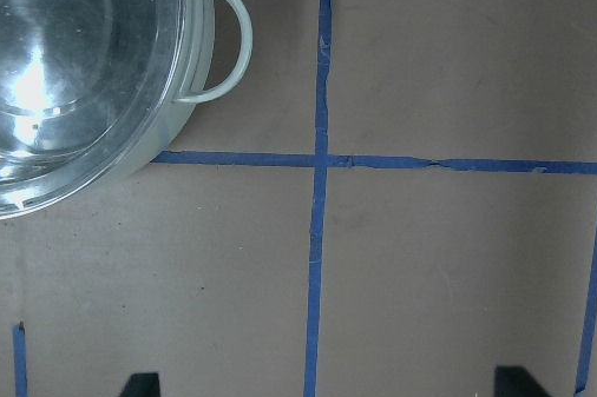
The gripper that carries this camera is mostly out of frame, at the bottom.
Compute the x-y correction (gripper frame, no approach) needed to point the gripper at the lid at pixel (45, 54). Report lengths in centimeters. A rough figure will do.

left: 17 centimeters, up: 12 centimeters

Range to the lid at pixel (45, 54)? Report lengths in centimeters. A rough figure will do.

36 centimeters

